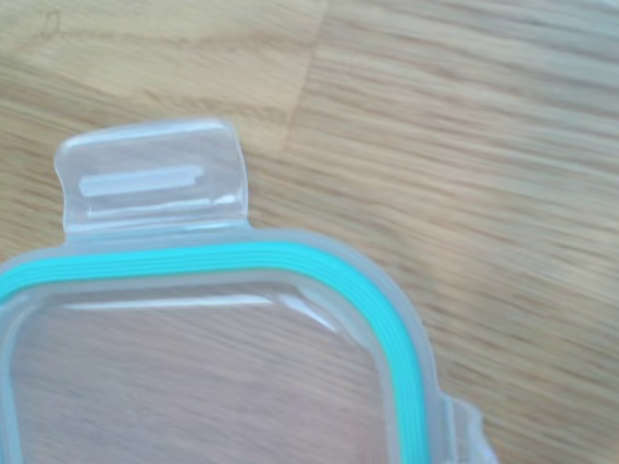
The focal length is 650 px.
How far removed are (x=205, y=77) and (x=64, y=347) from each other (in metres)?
0.080

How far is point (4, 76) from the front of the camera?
17.0 centimetres

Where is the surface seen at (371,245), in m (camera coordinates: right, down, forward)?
(0.014, 0.003, 0.148)

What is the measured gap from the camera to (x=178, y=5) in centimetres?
15.4

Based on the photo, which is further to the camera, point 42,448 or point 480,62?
point 42,448

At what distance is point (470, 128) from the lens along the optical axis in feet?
0.457

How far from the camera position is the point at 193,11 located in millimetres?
154

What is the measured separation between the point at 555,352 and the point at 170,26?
11.4cm

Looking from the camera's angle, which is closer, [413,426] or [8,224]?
[413,426]

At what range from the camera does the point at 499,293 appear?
0.141m

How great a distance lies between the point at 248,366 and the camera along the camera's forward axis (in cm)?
15.9

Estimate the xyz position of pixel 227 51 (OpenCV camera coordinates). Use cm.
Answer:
(-1.9, -4.2, 15.2)

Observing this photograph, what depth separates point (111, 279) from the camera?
16.5 cm

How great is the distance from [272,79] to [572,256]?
0.076m

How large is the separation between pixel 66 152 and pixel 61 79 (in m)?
0.018

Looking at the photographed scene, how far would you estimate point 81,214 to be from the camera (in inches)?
6.57

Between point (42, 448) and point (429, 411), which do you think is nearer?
point (429, 411)

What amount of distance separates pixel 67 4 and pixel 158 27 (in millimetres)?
25

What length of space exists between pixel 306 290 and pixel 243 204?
25mm

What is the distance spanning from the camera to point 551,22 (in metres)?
0.133

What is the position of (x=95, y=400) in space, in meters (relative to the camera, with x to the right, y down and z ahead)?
(-0.056, 0.044, 0.172)
